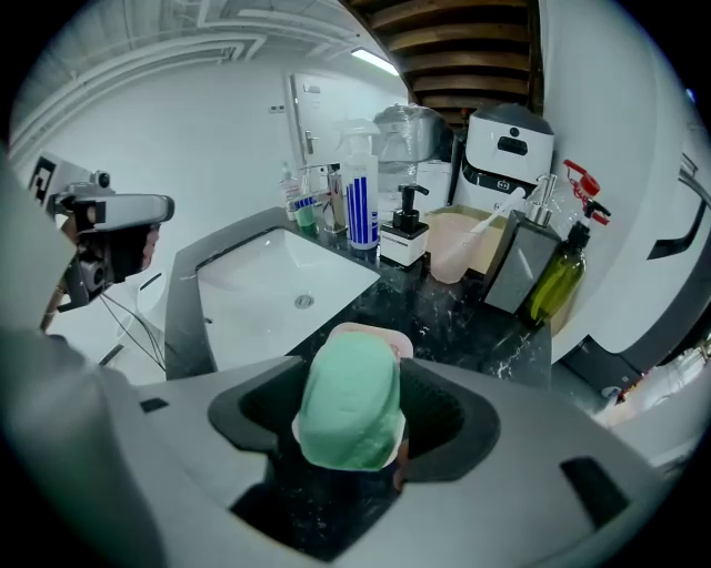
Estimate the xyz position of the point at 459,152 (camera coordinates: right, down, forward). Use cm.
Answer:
(101.9, -123.0, 123.6)

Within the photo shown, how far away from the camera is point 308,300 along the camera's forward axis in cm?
28.3

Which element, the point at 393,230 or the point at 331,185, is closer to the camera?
the point at 393,230

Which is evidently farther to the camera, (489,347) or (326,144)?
(326,144)

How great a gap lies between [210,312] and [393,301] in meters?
0.34

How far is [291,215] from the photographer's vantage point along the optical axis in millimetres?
535

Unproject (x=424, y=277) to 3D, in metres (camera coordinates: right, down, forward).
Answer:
(0.123, -0.001, 0.279)

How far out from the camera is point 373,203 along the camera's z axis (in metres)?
0.30

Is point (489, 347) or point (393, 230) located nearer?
point (489, 347)

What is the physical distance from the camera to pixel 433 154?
1.01m

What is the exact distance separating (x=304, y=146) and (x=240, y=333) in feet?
8.91

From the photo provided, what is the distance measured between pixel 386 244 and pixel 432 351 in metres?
0.20

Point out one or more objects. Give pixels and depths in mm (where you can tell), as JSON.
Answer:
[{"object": "pink dish", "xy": [402, 343], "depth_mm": 162}, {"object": "green soap", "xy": [349, 413]}, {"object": "white sink", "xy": [273, 277], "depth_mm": 343}, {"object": "black tabletop", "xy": [472, 327], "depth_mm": 193}]

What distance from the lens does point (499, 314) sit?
0.20 m

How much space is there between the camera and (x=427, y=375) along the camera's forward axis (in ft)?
0.22

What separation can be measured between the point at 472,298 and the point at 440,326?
0.08m

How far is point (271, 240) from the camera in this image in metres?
0.52

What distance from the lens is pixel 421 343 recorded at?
188 millimetres
